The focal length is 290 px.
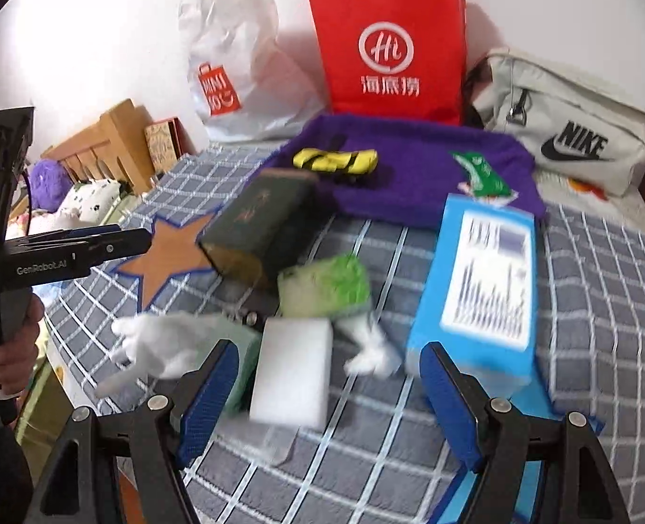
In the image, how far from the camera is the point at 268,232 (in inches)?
9.81

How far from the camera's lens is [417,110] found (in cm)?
40.2

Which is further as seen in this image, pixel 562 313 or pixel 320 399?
pixel 562 313

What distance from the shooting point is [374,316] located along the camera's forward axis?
24.7 cm

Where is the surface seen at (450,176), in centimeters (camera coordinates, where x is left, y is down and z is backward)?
(-17.0, -11.6, -35.3)

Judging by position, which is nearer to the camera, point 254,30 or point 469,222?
point 469,222

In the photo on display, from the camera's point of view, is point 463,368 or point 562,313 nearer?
point 463,368

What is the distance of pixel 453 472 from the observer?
0.493 feet

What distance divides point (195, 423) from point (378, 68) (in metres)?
0.480

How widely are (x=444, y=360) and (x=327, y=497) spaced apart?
6.04 inches

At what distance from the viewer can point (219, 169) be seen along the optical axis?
1.533 feet

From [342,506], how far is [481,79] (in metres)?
0.582

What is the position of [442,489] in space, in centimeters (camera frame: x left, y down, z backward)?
(-8.3, 15.9, -14.4)

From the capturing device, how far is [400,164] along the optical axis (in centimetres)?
38.7

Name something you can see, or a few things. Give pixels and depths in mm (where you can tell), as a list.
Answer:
- grey checked bedspread (607, 287)
- white sponge (293, 368): 191 mm
- green sponge (329, 283): 245 mm
- white glove (159, 344): 242 mm

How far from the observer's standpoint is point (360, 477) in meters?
0.164

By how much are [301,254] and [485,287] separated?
0.602ft

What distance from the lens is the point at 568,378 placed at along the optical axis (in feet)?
0.541
